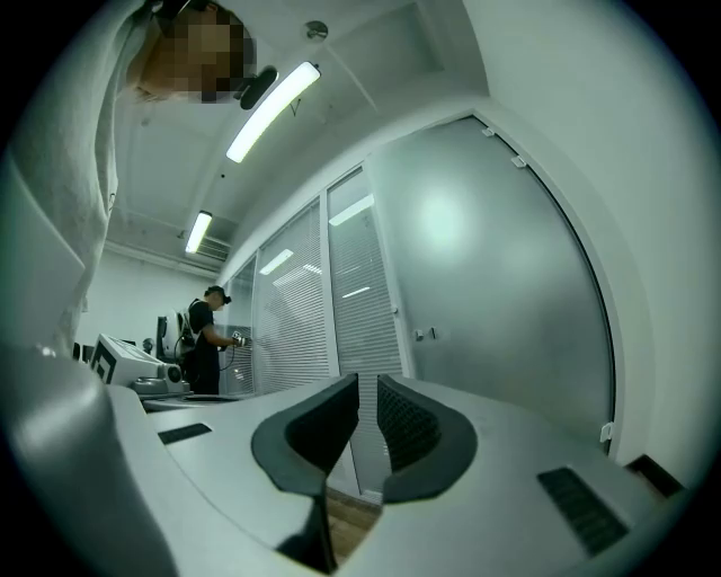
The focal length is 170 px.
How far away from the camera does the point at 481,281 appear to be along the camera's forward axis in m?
0.60

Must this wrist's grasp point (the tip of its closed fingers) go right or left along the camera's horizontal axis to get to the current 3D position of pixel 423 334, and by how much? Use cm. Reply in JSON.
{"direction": "right", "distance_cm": 26.5}

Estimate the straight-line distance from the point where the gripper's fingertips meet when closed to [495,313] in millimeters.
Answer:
678

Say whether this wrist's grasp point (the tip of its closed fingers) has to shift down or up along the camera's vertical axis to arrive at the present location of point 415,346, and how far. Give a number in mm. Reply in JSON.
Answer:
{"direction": "down", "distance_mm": 190}

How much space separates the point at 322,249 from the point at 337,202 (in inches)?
15.39

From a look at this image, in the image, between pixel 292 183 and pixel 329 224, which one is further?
pixel 292 183

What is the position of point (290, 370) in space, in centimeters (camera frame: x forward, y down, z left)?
(122.2, 63.6, 57.4)

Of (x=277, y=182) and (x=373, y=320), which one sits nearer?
(x=373, y=320)

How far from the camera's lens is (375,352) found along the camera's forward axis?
2.660 ft

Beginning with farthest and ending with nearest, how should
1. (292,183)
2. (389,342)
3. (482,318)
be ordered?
(292,183)
(389,342)
(482,318)

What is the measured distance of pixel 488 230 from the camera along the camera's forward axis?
1.999 feet

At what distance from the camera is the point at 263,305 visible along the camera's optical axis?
5.399ft

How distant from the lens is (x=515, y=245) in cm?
53.9

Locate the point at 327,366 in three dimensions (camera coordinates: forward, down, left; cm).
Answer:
(100.4, 48.1, 22.0)

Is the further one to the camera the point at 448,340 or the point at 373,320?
the point at 373,320

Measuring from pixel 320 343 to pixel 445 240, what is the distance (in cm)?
93.6

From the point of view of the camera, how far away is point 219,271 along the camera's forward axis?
3468mm

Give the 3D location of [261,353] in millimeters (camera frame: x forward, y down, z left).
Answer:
(1521, 639, 1016)

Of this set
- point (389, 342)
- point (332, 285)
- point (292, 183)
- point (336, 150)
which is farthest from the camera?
point (292, 183)

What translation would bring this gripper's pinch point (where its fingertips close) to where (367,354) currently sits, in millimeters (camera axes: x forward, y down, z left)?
(728, 274, -35)

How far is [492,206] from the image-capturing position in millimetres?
609

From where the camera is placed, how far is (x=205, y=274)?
3339mm

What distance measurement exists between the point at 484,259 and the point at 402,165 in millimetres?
773

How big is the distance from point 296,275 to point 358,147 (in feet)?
4.06

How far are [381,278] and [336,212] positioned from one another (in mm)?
675

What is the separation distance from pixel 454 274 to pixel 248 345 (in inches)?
83.71

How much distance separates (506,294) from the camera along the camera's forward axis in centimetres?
53.6
